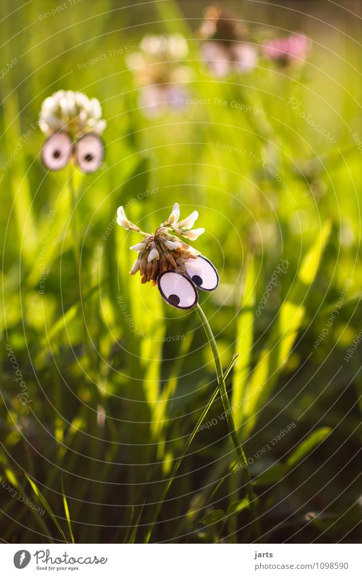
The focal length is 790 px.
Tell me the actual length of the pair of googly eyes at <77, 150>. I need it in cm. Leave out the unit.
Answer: 2.0
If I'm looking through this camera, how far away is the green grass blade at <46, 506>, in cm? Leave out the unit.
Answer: 21.6
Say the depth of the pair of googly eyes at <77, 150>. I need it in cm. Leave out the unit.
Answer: 25.9
